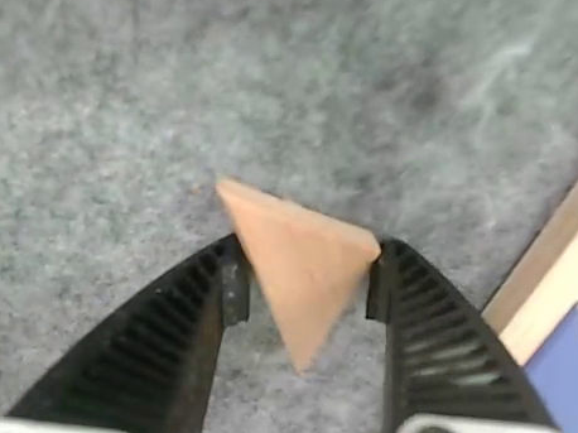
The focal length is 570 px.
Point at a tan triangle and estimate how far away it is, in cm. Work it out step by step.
Location: (311, 258)
Edges: (257, 277), (365, 229)
Apparent size = √((365 - 257)² + (277 - 229)²) = 118 px
Physical size ≈ 2.5 cm
Depth = focal length · physical size / apparent size = 570 · 2.5 / 118 = 12.1 cm
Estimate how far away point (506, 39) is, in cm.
11.0
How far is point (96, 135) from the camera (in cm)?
11.2
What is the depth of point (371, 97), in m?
0.113
